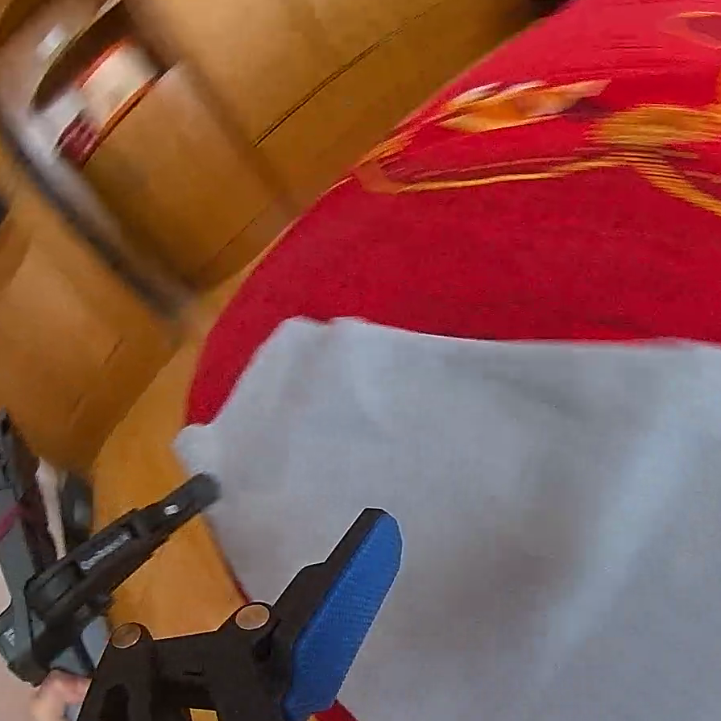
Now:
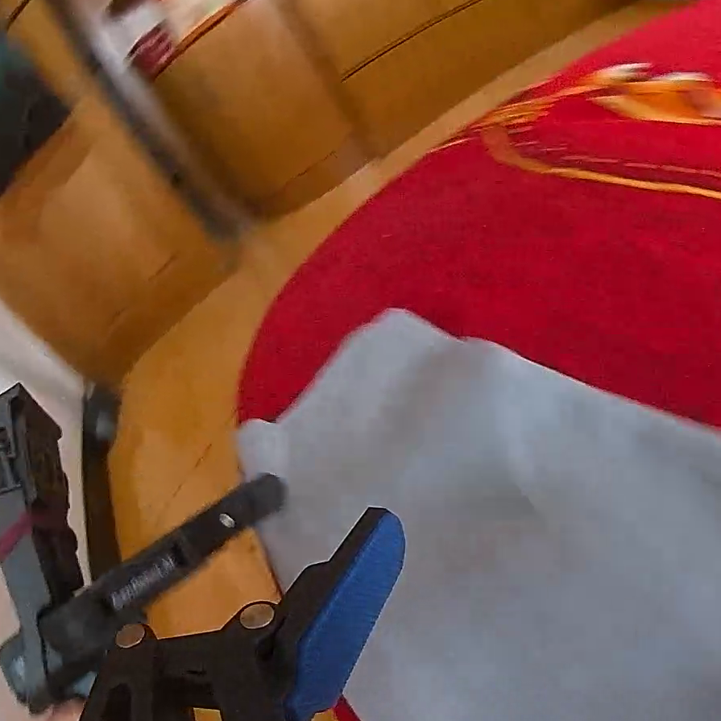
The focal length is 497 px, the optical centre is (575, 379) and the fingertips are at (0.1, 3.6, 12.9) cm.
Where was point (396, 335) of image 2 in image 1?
[291, 336]
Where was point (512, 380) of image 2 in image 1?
[359, 342]
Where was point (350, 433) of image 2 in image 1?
[262, 418]
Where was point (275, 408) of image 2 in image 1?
[208, 415]
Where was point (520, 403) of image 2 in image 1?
[365, 357]
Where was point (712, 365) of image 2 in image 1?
[514, 301]
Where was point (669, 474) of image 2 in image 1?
[475, 384]
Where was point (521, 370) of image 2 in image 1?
[367, 334]
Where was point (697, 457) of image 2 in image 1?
[492, 364]
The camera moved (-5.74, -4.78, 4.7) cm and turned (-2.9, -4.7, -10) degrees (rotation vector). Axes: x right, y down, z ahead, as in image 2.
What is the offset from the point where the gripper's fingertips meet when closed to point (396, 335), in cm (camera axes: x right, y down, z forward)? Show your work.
In image 1: (291, 336)
Lens distortion: too large to triangulate
Depth ~ 24.8 cm
Right of the camera ~ -9.4 cm
Down from the camera ~ -2.3 cm
Offset = (right, down, depth) - fingertips = (-9.4, -2.3, 24.8) - (0.1, 3.6, 12.9) = (-9.5, -5.9, 11.9) cm
Would the fingertips close on that exact spot? no
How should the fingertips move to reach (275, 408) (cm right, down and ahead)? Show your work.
In image 1: (208, 415)
Lens distortion: too large to triangulate
Depth ~ 26.0 cm
Right of the camera ~ -18.0 cm
Down from the camera ~ 1.8 cm
Offset = (right, down, depth) - fingertips = (-18.0, 1.8, 26.0) - (0.1, 3.6, 12.9) = (-18.1, -1.8, 13.1) cm
Would the fingertips close on that exact spot? no
